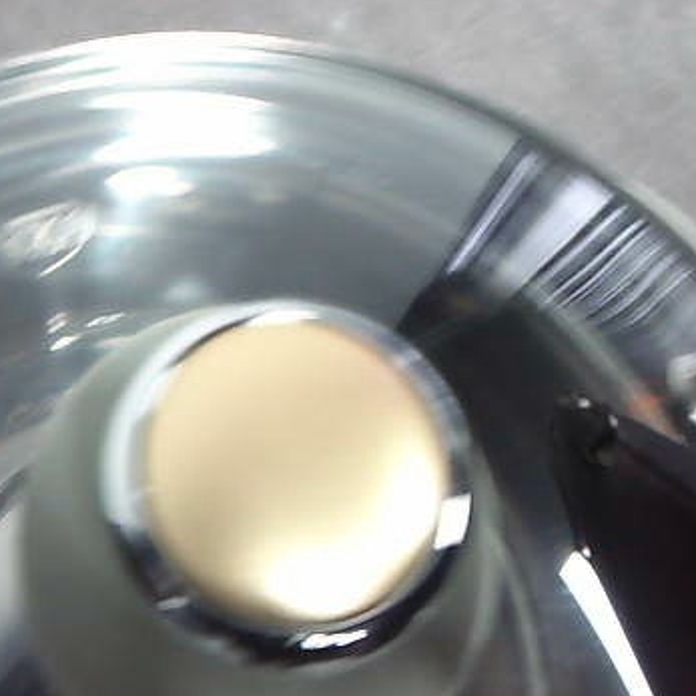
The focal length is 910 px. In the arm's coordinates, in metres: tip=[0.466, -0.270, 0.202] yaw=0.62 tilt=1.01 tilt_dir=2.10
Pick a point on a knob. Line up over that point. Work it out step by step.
Knob: pixel (283, 484)
Where the gripper would land: (246, 423)
Error right in the picture: about 0.003 m
Error up in the picture: about -0.013 m
Picture right, in the arm's axes = (cos(yaw), sin(yaw)) = (cos(0.62), sin(0.62)) = (0.814, 0.581)
Picture up, in the arm's axes = (-sin(yaw), cos(yaw)) = (-0.581, 0.814)
Move = error right * picture right + error up * picture up = 0.003 * (0.814, 0.581) + (-0.013) * (-0.581, 0.814) = (0.010, -0.009) m
Goal = tip + move = (0.466, -0.270) + (0.010, -0.009) = (0.476, -0.279) m
Distance to move = sqrt(0.010^2 + (-0.009)^2) = 0.013 m
Already lined up (within 0.02 m)? 0.013 < 0.02, so yes
